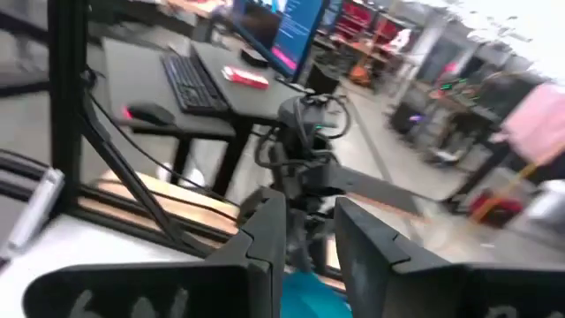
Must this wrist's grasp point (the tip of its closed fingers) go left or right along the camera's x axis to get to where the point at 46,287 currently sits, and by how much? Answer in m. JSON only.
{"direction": "left", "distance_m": 0.040}

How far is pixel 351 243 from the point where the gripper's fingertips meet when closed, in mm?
28

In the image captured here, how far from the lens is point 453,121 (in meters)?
3.998

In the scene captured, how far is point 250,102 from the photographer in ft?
3.233

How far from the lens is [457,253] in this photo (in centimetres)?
255.7

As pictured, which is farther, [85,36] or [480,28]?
[480,28]

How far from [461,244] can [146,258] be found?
2.995 metres

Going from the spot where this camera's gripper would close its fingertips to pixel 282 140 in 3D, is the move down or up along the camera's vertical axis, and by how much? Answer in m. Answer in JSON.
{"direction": "up", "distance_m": 0.051}

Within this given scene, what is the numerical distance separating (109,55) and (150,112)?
39.9cm

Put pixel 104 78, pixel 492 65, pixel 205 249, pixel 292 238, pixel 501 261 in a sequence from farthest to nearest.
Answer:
pixel 492 65
pixel 501 261
pixel 104 78
pixel 205 249
pixel 292 238

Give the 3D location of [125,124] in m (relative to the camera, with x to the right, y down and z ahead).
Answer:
(-0.415, -0.092, 0.747)

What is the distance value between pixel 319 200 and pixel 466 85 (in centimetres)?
467.2

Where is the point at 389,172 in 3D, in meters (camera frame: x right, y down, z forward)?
(1.259, 0.150, 3.376)

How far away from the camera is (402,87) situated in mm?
4861

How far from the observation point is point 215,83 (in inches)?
39.90

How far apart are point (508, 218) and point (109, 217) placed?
399.8 cm

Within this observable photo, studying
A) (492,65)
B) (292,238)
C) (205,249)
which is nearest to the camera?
(292,238)

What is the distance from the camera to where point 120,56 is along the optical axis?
1.033 meters

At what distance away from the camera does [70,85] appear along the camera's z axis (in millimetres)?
430

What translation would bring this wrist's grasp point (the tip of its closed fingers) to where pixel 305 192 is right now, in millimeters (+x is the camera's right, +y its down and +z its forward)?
(22, 29, 319)

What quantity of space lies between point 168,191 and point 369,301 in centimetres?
70.5

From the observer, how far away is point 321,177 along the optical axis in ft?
1.393

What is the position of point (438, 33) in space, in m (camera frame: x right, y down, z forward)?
(2.416, -1.979, 4.413)

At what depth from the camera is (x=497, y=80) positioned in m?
3.800

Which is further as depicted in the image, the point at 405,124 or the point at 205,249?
the point at 405,124

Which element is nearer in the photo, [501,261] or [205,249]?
[205,249]

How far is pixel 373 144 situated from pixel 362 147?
0.360 meters
